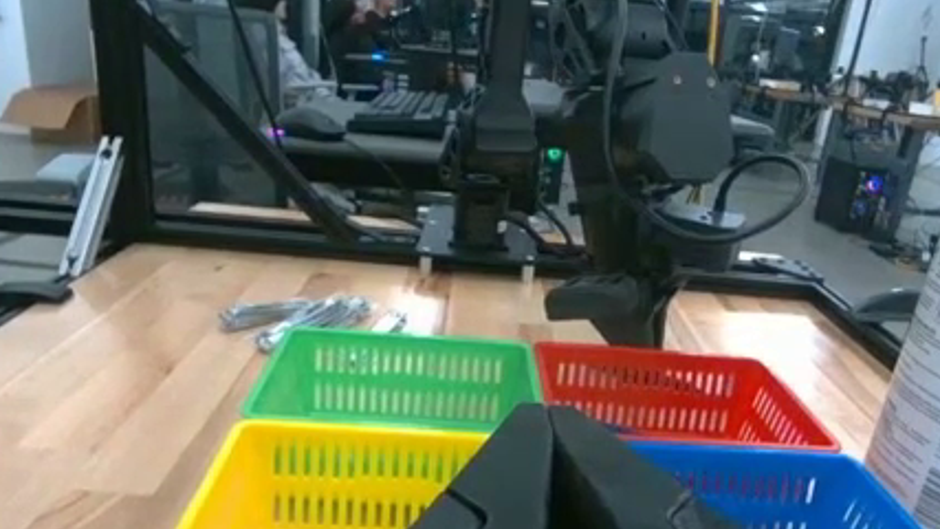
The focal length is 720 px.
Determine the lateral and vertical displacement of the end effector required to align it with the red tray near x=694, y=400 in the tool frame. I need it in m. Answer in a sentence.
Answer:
In the gripper's own frame, pointing the fingers straight at the red tray near x=694, y=400 calls for a shift of 0.123 metres right and 0.163 metres down.
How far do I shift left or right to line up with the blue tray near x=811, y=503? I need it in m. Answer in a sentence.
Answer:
In the left-right direction, the blue tray near x=811, y=503 is displaced from the claw by 0.152 metres right.
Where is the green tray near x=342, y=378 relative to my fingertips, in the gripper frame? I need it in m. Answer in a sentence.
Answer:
The hand-frame displacement from the fingertips to the green tray near x=342, y=378 is 0.104 metres left, 0.142 metres down and 0.309 metres forward.
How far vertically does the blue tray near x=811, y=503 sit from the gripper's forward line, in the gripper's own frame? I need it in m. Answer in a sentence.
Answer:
In end-effector coordinates, the vertical delta from the gripper's pointing axis to the blue tray near x=811, y=503 is 0.162 metres down.
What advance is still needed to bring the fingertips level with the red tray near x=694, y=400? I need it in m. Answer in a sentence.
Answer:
The forward distance from the fingertips along the gripper's axis to the red tray near x=694, y=400 is 0.320 metres.
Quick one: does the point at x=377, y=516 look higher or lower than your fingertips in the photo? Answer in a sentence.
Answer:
The point at x=377, y=516 is lower in the photo.
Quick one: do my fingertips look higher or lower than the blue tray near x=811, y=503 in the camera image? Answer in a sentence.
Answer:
The fingertips are higher in the camera image.
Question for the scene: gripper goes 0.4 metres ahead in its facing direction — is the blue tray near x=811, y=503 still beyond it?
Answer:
nope
